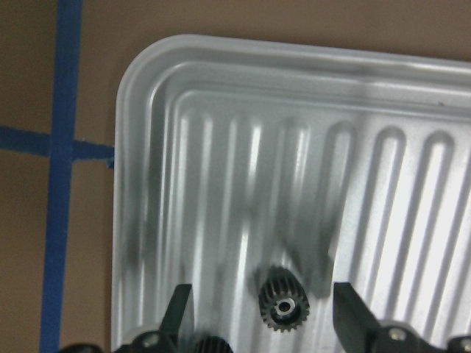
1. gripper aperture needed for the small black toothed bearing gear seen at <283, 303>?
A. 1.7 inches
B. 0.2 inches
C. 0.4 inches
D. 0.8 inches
D. 0.8 inches
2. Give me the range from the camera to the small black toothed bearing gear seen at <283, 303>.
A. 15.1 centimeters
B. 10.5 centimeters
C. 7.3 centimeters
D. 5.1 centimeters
A. 15.1 centimeters
